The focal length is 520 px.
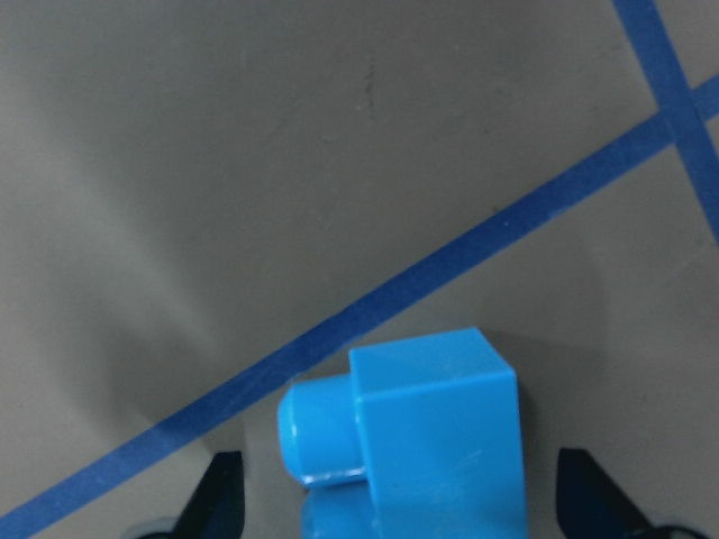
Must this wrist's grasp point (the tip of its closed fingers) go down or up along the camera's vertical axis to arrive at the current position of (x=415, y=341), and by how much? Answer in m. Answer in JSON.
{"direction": "up", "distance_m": 0.038}

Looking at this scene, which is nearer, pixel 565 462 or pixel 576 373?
pixel 565 462

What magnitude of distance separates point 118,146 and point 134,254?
0.028 meters

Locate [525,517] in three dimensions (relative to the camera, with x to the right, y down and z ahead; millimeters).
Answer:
(39, 60, 126)

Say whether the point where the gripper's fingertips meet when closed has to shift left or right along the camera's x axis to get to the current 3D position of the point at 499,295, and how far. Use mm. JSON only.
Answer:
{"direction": "right", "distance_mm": 27}

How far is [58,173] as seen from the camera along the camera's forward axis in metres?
0.133

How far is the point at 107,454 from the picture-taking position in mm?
152

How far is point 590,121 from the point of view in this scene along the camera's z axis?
0.466 ft

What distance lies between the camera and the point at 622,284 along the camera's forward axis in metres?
0.154

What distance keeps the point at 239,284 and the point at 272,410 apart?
0.129 ft

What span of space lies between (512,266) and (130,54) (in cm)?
11.5

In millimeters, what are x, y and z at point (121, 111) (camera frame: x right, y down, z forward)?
(-60, -40, 131)

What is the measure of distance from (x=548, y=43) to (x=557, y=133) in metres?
0.023

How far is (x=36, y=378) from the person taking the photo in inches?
5.70

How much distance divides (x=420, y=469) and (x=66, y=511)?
110mm

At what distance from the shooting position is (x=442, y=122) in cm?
13.9

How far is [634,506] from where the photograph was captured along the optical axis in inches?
4.37

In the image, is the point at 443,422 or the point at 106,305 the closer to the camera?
the point at 443,422

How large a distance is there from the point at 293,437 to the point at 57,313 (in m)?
0.072

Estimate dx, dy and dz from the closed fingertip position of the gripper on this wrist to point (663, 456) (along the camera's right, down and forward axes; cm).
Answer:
(8.6, 0.3, 0.9)

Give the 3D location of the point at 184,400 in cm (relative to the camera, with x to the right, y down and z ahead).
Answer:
(-5.1, 3.7, 15.0)

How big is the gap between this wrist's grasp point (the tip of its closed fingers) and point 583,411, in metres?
0.058

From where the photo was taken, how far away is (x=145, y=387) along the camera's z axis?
0.148 metres

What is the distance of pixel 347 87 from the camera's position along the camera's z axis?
0.441 ft

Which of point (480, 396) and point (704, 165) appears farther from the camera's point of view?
point (704, 165)
